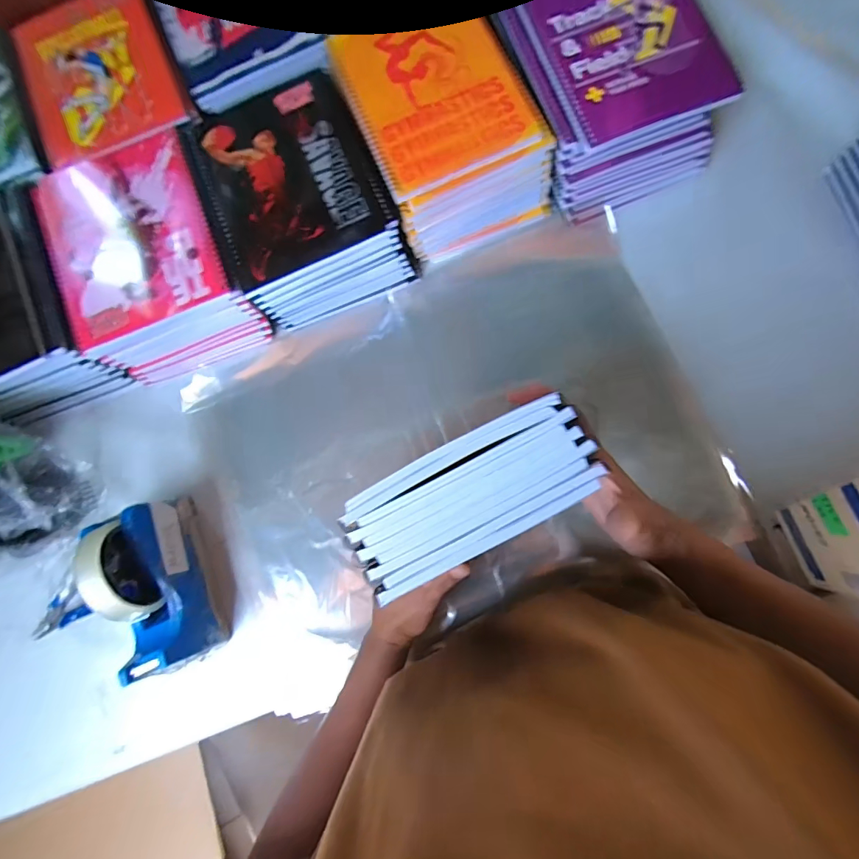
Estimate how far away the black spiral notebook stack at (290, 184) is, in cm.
46.5
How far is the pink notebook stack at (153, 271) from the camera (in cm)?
46.0
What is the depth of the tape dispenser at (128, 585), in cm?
40.6
